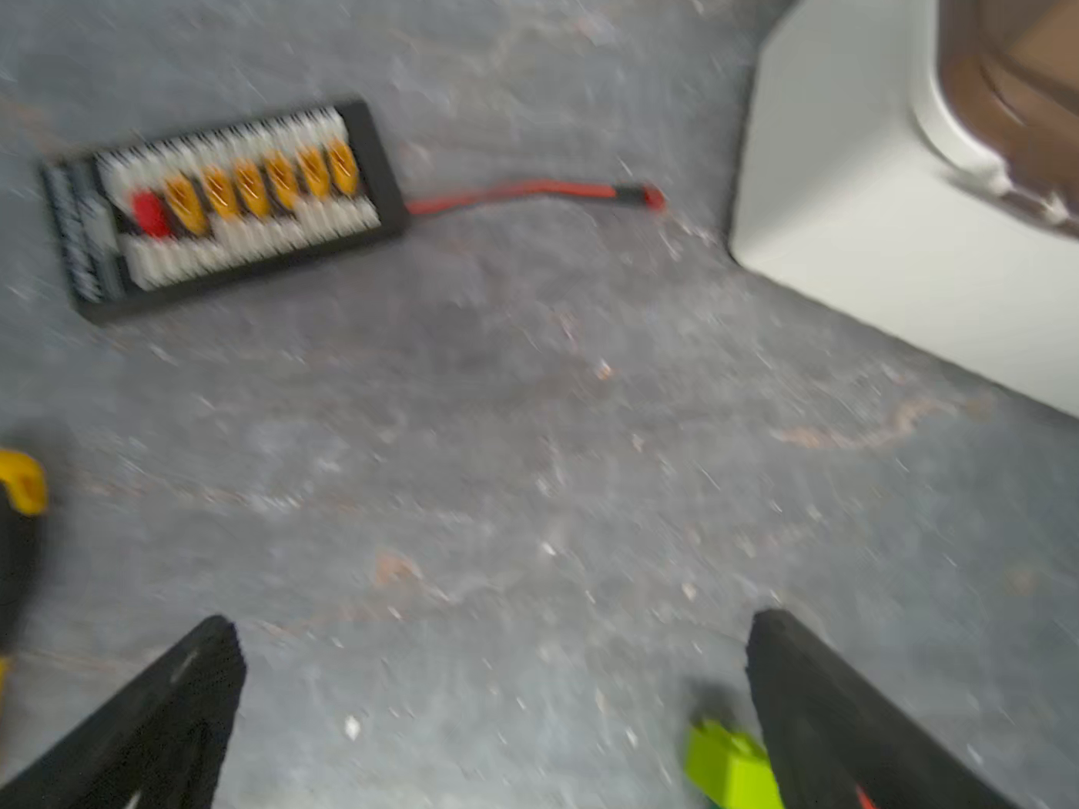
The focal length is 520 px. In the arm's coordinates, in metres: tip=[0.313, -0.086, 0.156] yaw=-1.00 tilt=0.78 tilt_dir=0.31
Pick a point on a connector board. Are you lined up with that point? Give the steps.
Connector board: pixel (228, 206)
Spot straight below the gripper: (411, 568)
Error right in the image ≈ -0.090 m
Error up in the image ≈ 0.146 m
Image right, in the arm's axes = (cos(yaw), sin(yaw)) = (cos(-1.00), sin(-1.00)) = (0.540, -0.841)
Image up, in the arm's axes = (-sin(yaw), cos(yaw)) = (0.841, 0.540)
Move = error right × image right + error up × image up = -0.090 × (0.540, -0.841) + 0.146 × (0.841, 0.540) = (0.074, 0.155) m
Target = tip + move = (0.313, -0.086) + (0.074, 0.155) = (0.387, 0.069) m
Length of the move = √(0.074² + 0.155²) = 0.172 m
Lined up (within 0.02 m)? 0.172 ≥ 0.02, so no
